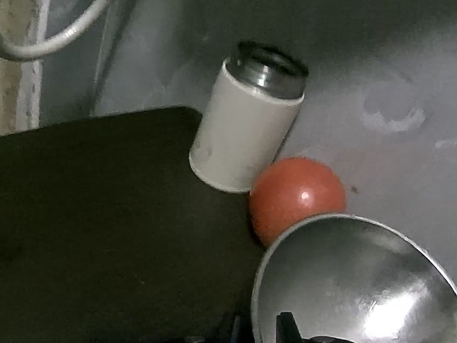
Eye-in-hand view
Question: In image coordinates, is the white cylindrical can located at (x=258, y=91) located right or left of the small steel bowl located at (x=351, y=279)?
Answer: left

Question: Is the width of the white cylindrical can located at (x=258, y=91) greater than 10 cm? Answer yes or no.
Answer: no

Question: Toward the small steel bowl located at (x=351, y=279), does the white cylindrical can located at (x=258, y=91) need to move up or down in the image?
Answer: down

